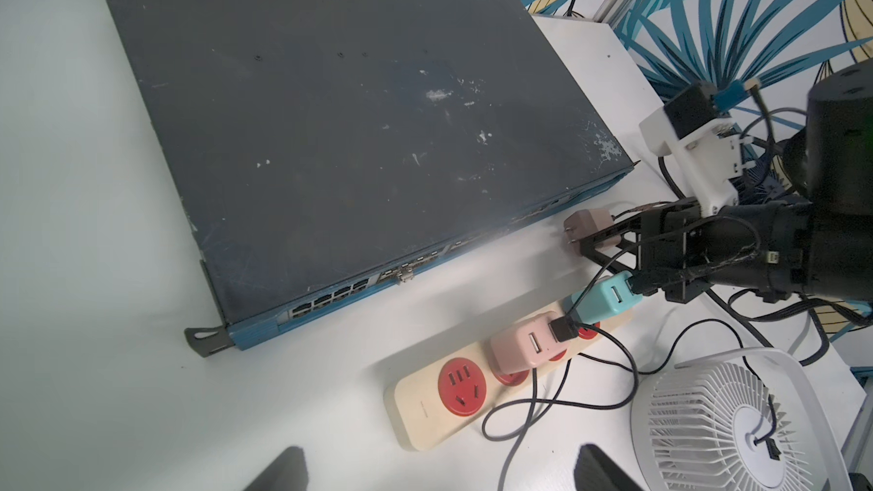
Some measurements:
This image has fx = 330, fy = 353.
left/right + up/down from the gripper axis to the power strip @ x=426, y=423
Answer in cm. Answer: The alignment correction needed for the power strip @ x=426, y=423 in the gripper's own frame is 0.9 cm left and 9.1 cm down.
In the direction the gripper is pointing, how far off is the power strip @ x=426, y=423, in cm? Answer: Depth-wise, along the approach, the power strip @ x=426, y=423 lies in front of the fingers by 8.7 cm.
